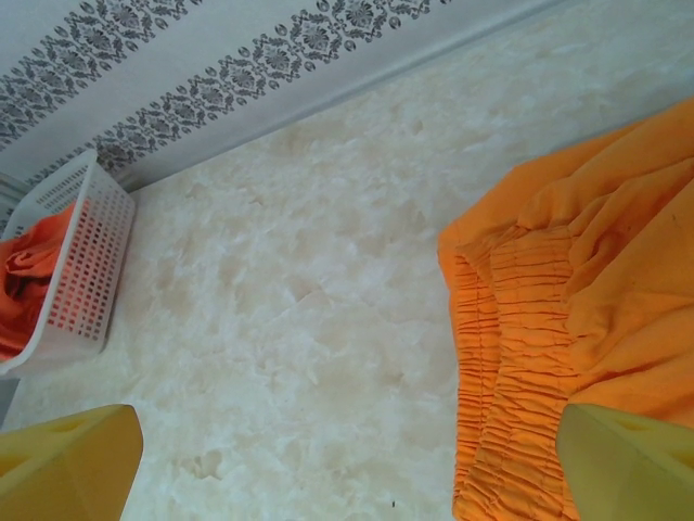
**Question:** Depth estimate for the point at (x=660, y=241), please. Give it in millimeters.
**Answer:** The camera sees the point at (x=660, y=241) at a depth of 183 millimeters.

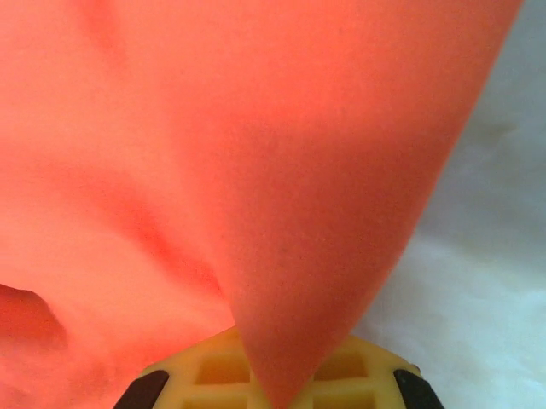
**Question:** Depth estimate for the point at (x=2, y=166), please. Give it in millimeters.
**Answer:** The camera sees the point at (x=2, y=166) at a depth of 143 millimeters.

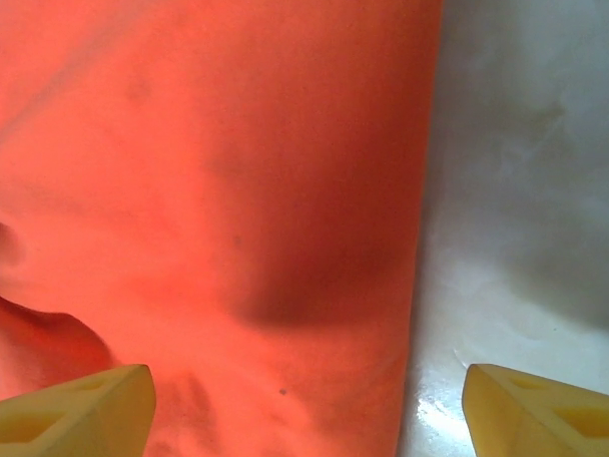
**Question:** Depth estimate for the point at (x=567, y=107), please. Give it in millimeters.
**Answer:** The camera sees the point at (x=567, y=107) at a depth of 107 millimeters.

